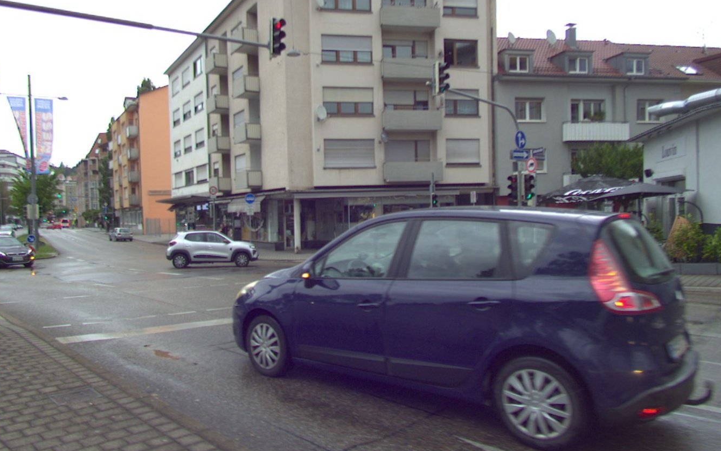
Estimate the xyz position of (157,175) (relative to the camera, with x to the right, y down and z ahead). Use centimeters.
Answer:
(-2628, -629, 6722)

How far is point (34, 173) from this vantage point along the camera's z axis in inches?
1540

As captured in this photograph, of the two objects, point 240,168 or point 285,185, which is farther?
point 240,168

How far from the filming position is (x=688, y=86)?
36.8 m

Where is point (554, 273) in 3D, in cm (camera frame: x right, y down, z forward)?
(125, 30, 365)

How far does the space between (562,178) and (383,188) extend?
36.8 feet

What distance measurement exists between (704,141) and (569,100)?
18790mm

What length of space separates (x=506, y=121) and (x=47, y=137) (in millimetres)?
30049

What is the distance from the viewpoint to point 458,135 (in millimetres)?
32175

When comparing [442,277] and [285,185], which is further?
[285,185]

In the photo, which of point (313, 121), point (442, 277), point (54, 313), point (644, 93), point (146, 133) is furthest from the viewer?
point (146, 133)

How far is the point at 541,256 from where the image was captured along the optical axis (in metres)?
3.70

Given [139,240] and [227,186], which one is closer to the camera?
[227,186]

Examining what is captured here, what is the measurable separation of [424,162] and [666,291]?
29008mm

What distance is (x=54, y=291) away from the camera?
13548mm

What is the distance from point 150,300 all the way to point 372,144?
69.5 ft

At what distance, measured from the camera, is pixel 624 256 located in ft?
11.7

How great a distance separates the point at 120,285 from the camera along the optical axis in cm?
1469

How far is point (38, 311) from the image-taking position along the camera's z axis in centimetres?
994

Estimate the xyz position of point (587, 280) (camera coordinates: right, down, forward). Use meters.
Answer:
(1.42, 0.33, 3.55)

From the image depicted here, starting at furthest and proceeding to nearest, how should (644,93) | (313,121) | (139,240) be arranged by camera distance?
(139,240) > (644,93) > (313,121)

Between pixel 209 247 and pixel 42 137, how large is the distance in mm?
21902

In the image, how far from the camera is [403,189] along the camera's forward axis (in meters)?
31.2
